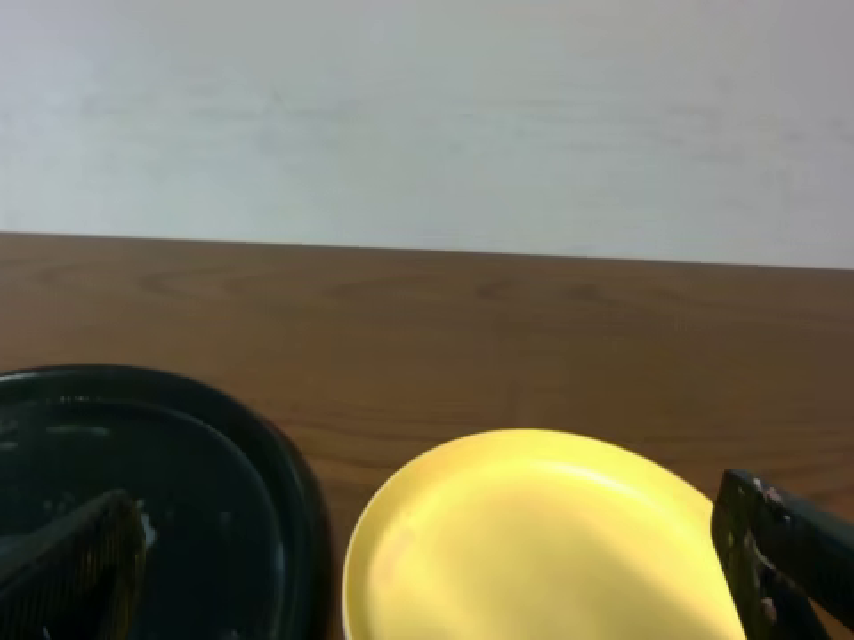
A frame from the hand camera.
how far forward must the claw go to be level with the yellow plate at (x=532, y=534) 6.0 in
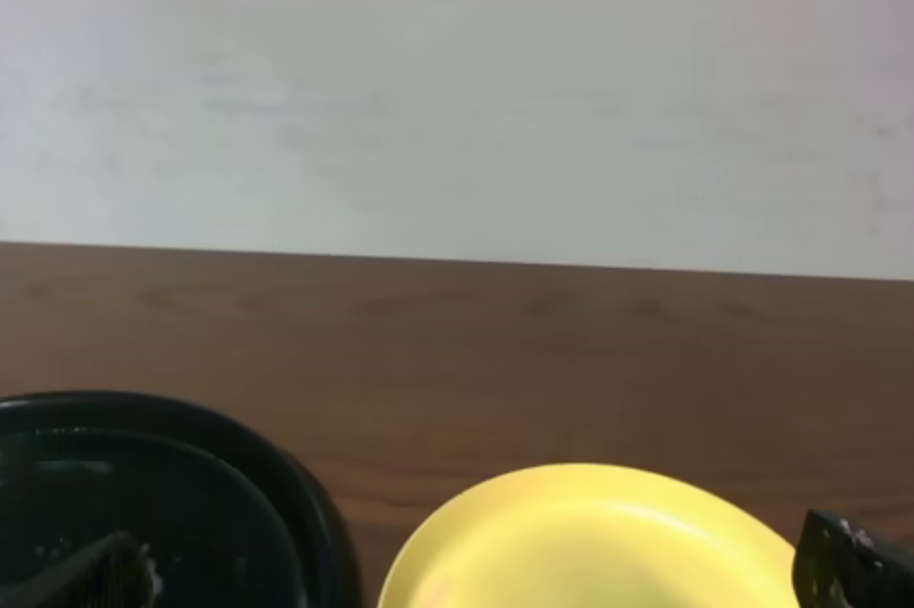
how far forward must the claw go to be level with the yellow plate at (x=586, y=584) 5.9 in
